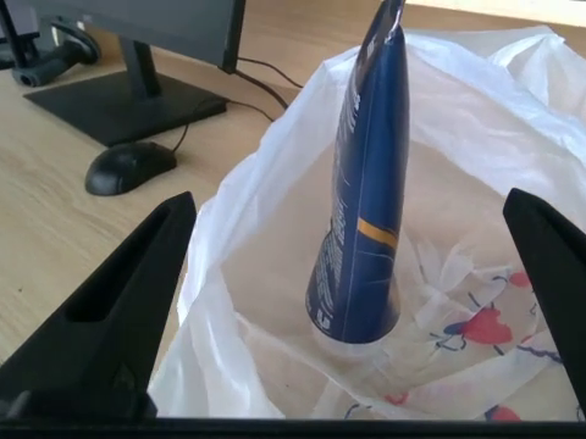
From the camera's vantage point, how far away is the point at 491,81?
8.47 inches

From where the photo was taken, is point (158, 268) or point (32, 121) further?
point (32, 121)

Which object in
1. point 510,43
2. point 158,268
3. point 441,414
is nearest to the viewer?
point 158,268

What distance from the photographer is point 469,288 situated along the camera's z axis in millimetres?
275

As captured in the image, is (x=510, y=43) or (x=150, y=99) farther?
(x=150, y=99)

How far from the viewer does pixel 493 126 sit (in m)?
0.22

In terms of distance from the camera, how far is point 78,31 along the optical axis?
680 mm

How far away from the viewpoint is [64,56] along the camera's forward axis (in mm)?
663

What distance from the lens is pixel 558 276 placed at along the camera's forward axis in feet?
0.28

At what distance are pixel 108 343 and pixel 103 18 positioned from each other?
0.52m

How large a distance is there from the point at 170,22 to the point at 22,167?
0.22 m

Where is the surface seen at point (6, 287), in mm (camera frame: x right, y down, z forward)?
(-209, 50, 307)

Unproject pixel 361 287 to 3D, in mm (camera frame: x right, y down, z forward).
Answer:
(31, 30, 175)

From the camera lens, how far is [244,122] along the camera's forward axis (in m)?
0.53

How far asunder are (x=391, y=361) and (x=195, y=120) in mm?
410

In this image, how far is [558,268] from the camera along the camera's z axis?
0.09m

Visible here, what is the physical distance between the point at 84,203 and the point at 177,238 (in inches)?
12.97

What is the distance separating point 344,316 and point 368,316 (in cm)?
1.1

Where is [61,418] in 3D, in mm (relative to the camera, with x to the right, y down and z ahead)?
(-35, 30, 62)

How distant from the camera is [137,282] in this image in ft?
0.28

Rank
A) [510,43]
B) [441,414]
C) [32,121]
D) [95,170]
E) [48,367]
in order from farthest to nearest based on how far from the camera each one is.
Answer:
[32,121], [95,170], [510,43], [441,414], [48,367]

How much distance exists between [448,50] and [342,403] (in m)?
0.20

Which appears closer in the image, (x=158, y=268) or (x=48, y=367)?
(x=48, y=367)
